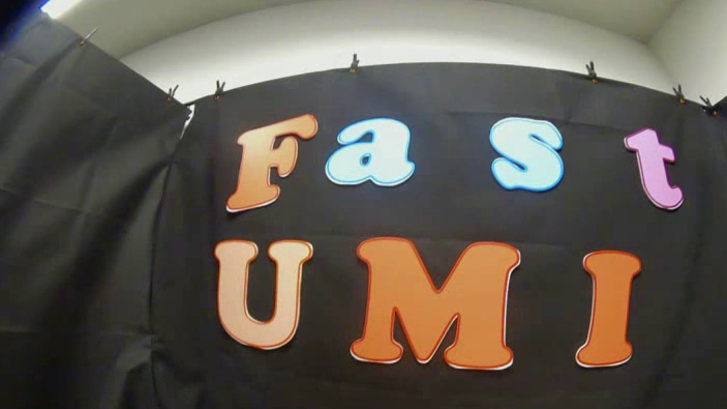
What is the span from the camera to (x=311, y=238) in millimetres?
799

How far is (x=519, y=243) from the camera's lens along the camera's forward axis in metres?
0.653

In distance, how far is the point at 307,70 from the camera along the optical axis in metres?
1.035

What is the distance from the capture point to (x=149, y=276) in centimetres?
91.8

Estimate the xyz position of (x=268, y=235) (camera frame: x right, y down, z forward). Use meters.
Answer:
(-0.245, 0.082, 0.846)

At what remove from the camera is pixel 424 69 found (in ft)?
2.896

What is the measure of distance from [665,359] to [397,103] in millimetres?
992

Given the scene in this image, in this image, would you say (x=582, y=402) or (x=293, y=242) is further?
(x=293, y=242)

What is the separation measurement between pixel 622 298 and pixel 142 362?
4.324 ft

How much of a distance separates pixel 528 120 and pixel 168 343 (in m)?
1.235

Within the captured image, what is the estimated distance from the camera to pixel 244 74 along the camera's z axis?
1.126 meters

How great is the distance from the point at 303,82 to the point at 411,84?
339 mm

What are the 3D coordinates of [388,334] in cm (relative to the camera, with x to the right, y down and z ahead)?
(4.9, 31.3, 66.4)

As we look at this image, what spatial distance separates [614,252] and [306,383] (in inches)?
31.31

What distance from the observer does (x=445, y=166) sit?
0.760 metres

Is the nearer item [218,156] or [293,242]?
[293,242]

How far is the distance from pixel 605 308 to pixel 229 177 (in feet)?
3.431

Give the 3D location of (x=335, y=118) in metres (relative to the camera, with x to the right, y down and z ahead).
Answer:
(-0.079, -0.272, 0.902)

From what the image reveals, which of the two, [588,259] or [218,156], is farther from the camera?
[218,156]

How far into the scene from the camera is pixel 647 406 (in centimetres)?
43.2

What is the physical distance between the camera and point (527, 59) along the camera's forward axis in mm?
872
